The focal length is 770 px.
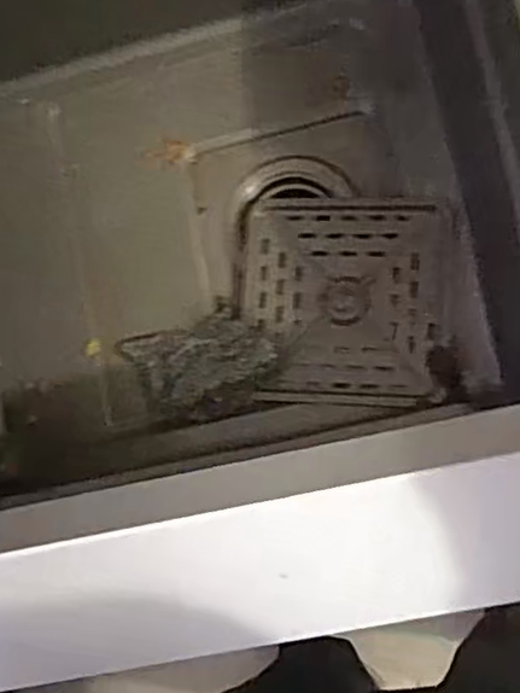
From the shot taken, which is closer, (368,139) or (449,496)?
(449,496)

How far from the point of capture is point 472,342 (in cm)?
57.2

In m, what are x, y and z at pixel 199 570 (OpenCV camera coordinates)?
(-0.030, 0.111, 0.378)

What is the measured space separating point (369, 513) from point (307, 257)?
0.916 ft

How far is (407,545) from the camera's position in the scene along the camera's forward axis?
37.1 centimetres

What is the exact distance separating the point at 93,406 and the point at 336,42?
1.129ft

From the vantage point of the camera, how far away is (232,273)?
621mm

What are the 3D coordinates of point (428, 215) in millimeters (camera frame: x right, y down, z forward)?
(127, -98, 588)

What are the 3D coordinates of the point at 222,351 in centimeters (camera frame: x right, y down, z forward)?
(-2.8, 0.4, 57.8)

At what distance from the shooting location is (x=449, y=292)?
57.7 centimetres

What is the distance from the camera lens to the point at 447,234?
581mm

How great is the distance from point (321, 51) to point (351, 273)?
6.99 inches

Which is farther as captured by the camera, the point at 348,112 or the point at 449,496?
the point at 348,112

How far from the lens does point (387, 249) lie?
595mm

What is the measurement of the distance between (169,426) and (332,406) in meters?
0.126

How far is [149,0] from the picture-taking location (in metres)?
0.653

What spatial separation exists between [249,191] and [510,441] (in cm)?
33.0

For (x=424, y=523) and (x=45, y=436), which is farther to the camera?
(x=45, y=436)

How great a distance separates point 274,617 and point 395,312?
0.924 feet

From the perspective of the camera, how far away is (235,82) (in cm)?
63.8

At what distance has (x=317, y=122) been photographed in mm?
625
